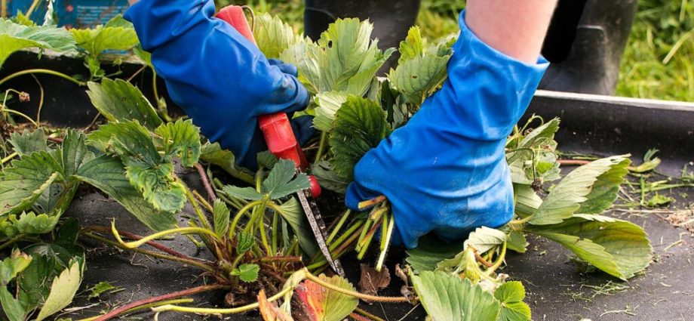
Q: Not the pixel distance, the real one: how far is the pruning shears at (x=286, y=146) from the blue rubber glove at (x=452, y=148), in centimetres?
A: 13.6cm.
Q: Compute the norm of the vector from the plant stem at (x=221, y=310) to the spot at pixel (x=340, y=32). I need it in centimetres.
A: 26.0cm.
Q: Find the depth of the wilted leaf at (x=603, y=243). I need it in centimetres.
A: 86.2cm.
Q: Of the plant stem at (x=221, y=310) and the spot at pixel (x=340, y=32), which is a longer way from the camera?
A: The spot at pixel (x=340, y=32).
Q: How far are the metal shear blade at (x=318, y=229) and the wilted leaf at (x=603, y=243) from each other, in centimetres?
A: 23.7cm.
